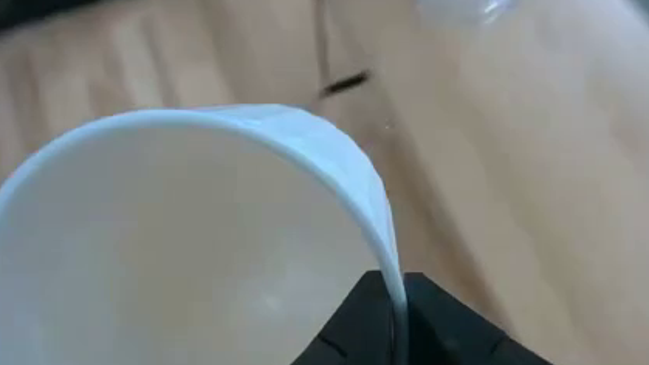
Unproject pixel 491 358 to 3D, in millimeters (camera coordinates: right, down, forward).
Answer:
(23, 24, 67)

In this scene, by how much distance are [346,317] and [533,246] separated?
23.0 cm

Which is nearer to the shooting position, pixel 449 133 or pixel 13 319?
pixel 13 319

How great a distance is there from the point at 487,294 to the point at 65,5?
56.3cm

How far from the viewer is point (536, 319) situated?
10.27 inches

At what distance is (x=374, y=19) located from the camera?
14.36 inches

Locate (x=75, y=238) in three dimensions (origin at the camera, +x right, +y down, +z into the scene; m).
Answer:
(-0.056, 0.013, 0.117)

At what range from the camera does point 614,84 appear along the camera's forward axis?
322 millimetres

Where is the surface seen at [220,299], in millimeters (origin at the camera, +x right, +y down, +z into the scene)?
(-29, 33, 143)

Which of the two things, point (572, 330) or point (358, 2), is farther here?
point (358, 2)

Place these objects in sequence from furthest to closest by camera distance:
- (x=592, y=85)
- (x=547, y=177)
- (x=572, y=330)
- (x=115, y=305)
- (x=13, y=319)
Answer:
1. (x=592, y=85)
2. (x=547, y=177)
3. (x=572, y=330)
4. (x=115, y=305)
5. (x=13, y=319)

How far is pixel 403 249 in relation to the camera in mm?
439

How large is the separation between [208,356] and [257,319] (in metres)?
0.016

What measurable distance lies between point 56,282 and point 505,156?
0.850 feet

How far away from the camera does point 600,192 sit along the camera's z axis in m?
0.289

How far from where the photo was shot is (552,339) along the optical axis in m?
0.256

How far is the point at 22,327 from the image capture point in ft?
0.358

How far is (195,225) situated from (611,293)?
234 millimetres

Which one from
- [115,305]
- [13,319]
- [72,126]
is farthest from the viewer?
[72,126]

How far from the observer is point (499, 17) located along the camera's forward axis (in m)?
0.357

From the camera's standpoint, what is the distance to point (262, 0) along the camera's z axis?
1.922 ft

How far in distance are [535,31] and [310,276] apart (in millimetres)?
287
